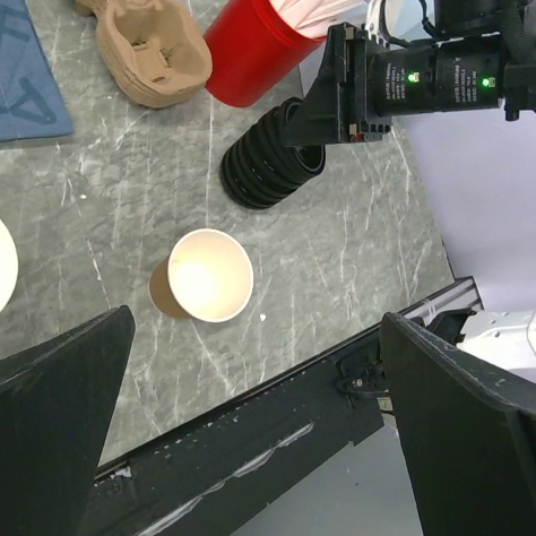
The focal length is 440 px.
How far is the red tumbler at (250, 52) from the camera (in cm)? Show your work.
Real size ≈ 10.1 cm
Endpoints: (213, 23), (282, 77)
Apparent size = √((282 - 213)² + (77 - 23)²) = 88 px
Distance from the camera = focal length · real size / apparent size = 440 · 10.1 / 88 = 50.5 cm
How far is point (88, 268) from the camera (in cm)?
43.7
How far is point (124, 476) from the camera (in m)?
0.419
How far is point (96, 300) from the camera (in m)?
0.436
